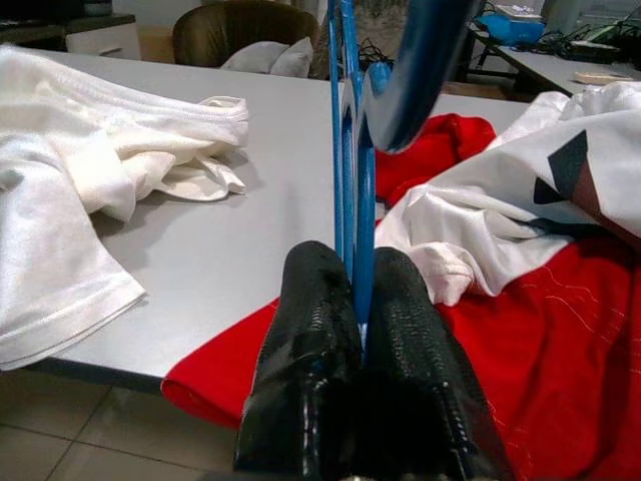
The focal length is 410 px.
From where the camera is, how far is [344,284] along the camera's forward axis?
0.245 ft

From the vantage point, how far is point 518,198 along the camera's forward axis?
25.4 centimetres

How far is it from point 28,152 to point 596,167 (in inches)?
13.53

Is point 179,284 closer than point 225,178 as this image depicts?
Yes

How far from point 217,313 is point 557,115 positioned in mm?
285

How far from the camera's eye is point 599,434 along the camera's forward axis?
181 mm

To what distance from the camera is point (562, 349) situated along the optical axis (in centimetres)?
19.9

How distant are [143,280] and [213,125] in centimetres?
16.7

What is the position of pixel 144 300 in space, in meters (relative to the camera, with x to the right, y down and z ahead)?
(-0.111, 0.039, 0.257)

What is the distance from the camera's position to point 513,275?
22.4 centimetres

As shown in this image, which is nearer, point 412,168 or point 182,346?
point 182,346

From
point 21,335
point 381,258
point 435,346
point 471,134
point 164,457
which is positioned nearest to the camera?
point 435,346

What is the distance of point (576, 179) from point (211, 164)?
0.292m

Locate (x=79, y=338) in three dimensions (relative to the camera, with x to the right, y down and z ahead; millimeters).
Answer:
(-136, 56, 229)

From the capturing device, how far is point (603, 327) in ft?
0.665

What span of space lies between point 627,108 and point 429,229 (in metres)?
0.138

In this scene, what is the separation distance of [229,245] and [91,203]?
98 mm

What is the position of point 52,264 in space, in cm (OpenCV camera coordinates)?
(-15.6, 1.5, 23.7)

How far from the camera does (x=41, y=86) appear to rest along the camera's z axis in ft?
0.992

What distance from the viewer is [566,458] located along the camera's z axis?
18.1 cm

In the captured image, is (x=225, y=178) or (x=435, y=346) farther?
(x=225, y=178)

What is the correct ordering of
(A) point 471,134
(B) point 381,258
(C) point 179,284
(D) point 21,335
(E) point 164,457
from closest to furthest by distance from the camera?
1. (B) point 381,258
2. (D) point 21,335
3. (C) point 179,284
4. (A) point 471,134
5. (E) point 164,457

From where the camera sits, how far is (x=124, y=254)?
0.293m
